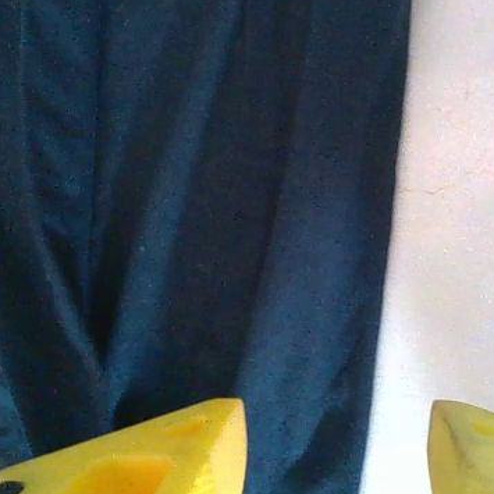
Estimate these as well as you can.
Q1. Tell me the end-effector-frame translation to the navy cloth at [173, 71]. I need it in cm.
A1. Left by 7.8 centimetres, up by 2.3 centimetres, forward by 19.7 centimetres.

